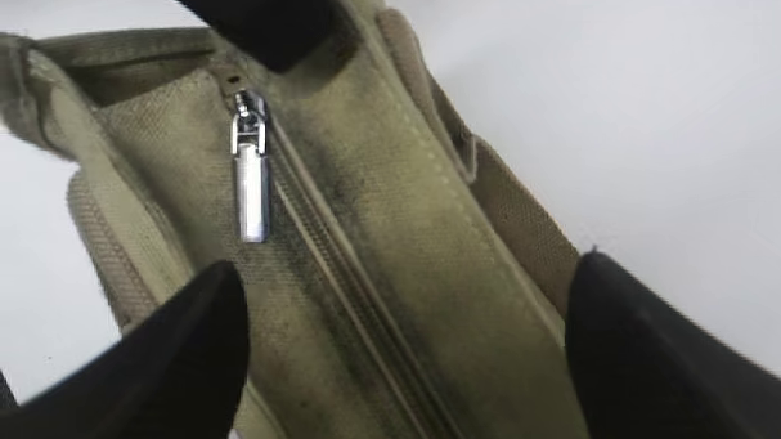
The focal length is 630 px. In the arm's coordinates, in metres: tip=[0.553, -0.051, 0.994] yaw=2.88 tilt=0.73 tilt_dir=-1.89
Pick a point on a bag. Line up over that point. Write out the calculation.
Bag: at (306, 157)
Going straight down, the gripper lands at: (397, 326)
Error right in the image ≈ -0.023 m
Error up in the image ≈ 0.041 m
Image right, in the arm's axes = (cos(yaw), sin(yaw)) = (cos(2.88), sin(2.88)) = (-0.966, 0.259)
Image up, in the arm's axes = (-sin(yaw), cos(yaw)) = (-0.259, -0.966)
Move = error right × image right + error up × image up = -0.023 × (-0.966, 0.259) + 0.041 × (-0.259, -0.966) = (0.012, -0.046) m
Goal = tip + move = (0.553, -0.051) + (0.012, -0.046) = (0.565, -0.097) m
Distance to move = √(0.012² + (-0.046)²) = 0.048 m
Lined up to begin with (within 0.02 m)? 0.048 ≥ 0.02, so no
